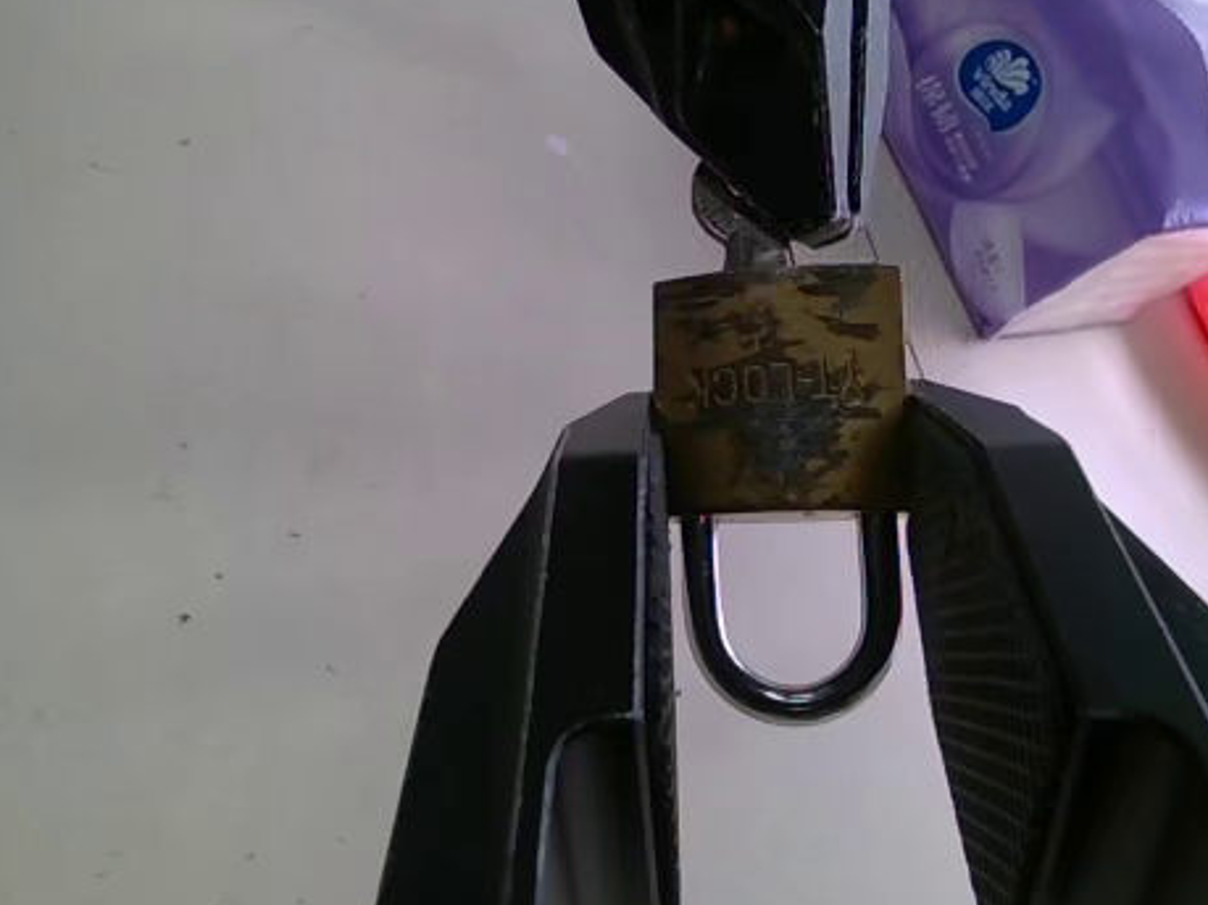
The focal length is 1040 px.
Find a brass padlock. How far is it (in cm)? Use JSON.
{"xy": [782, 361], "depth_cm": 9.5}
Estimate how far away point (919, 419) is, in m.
0.093
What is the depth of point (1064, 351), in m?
0.312
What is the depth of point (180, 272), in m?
0.180
